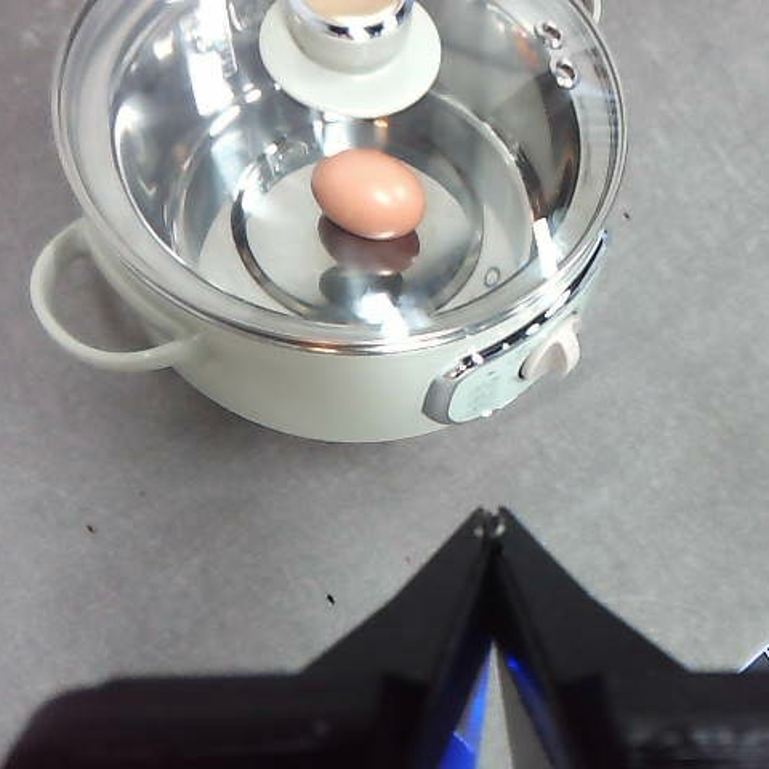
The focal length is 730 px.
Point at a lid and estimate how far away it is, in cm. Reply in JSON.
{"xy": [495, 96], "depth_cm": 39.6}
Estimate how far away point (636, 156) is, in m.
0.50
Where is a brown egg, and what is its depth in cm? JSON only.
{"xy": [369, 193], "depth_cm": 37.8}
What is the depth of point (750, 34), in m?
0.56
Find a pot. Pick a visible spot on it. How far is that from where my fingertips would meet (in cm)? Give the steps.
Where the fingertips would meet: at (490, 532), depth ~ 13.3 cm
Pot: at (311, 386), depth ~ 30.3 cm
Ahead = object depth - fingertip depth = 30.3 - 13.3 = 17.0 cm
Right of the fingertips ~ -7.5 cm
Down from the fingertips ~ -2.6 cm
Distance = sqrt(ahead**2 + right**2 + down**2) = sqrt(17.0**2 + (-7.5)**2 + (-2.6)**2) = 18.8 cm
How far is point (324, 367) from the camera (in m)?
0.29
